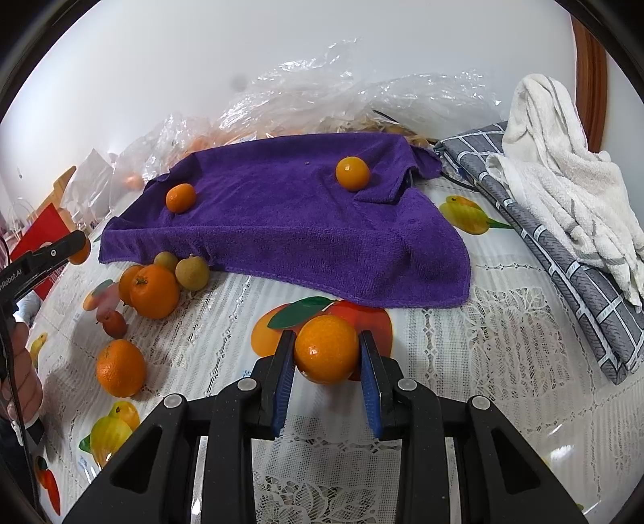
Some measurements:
**What width must the gripper clear to close on the round orange at (327, 352), in m? Leave out the unit.**
0.028

**Give an estimate of the distance between the purple towel at (271, 211) and the round orange at (327, 352). Report lengths in m. Leave out the unit.**
0.165

**For this image, determine the depth of the purple towel at (271, 211). Report lengths in m. Leave out the unit.**
0.226

